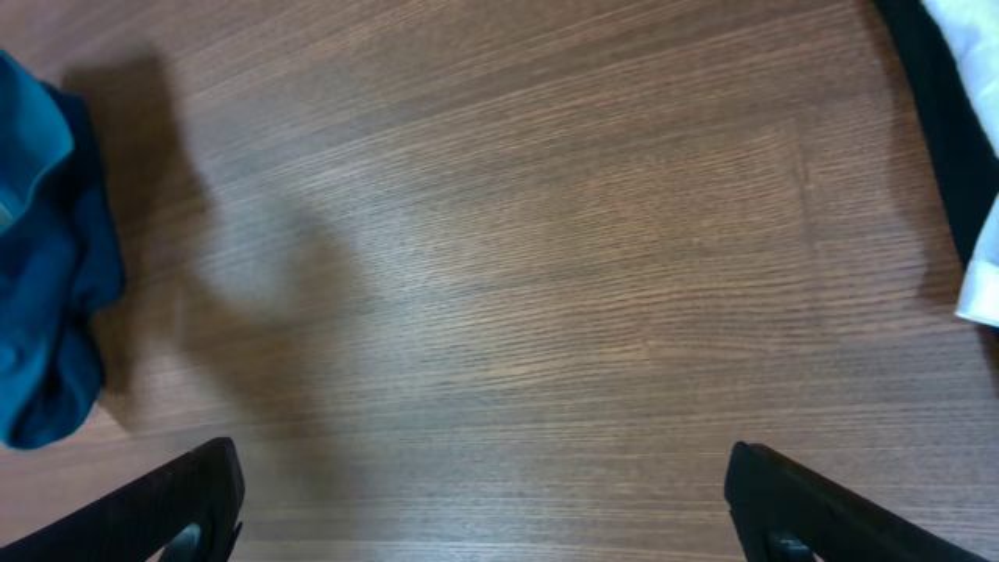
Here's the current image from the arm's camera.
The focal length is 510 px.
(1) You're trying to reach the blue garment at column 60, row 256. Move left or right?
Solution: left
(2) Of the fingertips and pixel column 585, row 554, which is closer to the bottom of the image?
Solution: pixel column 585, row 554
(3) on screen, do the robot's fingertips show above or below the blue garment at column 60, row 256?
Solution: below
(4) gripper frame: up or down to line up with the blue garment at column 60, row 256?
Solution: down
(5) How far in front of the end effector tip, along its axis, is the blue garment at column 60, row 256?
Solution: 20.7 cm
